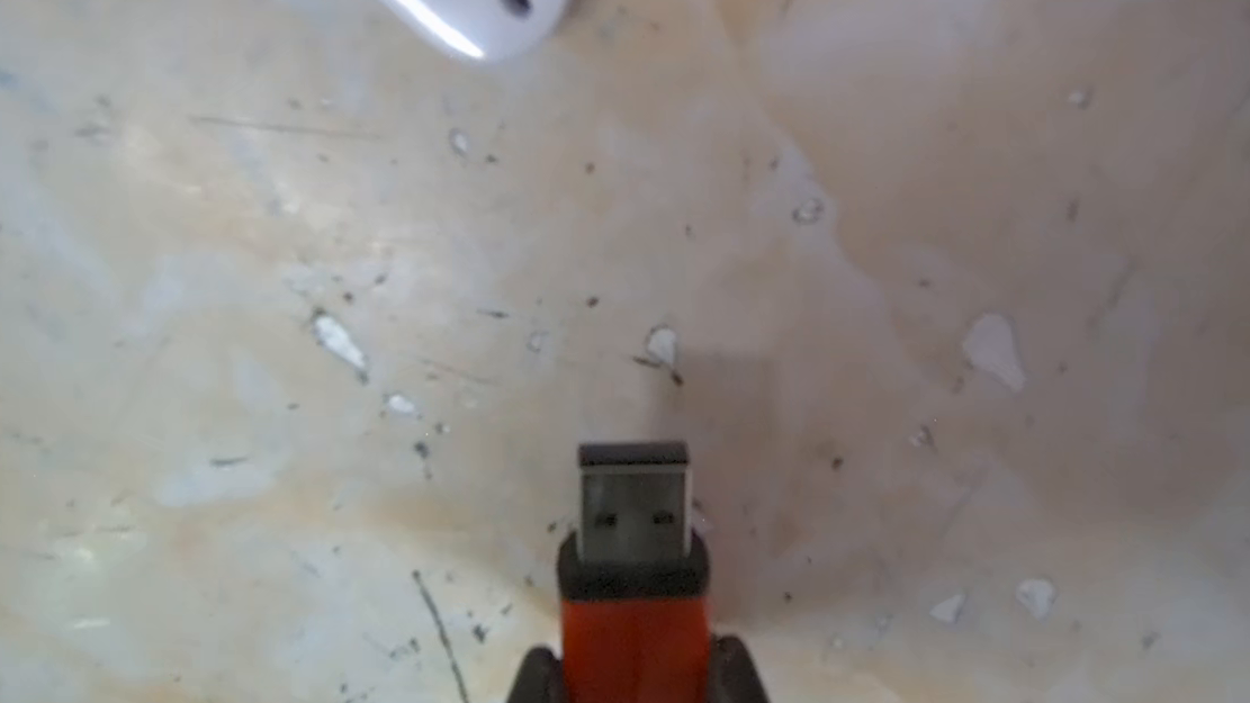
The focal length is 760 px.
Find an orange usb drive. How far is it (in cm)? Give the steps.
Pixel: (631, 555)
Edges: (561, 638), (709, 634)
Span in the image = √((709 - 561)² + (638 - 634)²) = 148 px
True span ≈ 1.7 cm
Depth = focal length · true span / span in the image = 760 · 1.7 / 148 = 8.7 cm
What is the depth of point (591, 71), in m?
0.081
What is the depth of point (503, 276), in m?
0.089
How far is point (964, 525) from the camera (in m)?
0.098
